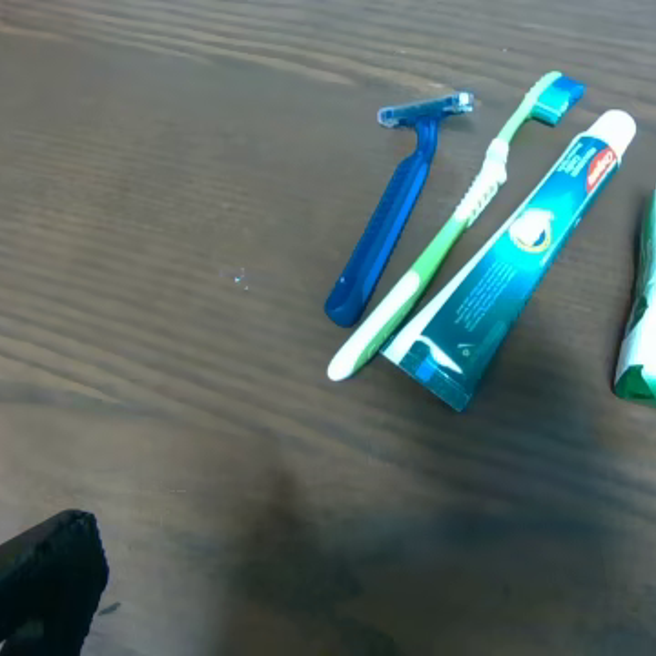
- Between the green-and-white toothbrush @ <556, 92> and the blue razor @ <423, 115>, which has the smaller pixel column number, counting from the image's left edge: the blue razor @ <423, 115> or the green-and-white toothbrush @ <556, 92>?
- the blue razor
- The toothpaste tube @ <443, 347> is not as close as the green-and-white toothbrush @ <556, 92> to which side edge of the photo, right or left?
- right
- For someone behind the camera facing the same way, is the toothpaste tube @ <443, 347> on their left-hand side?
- no
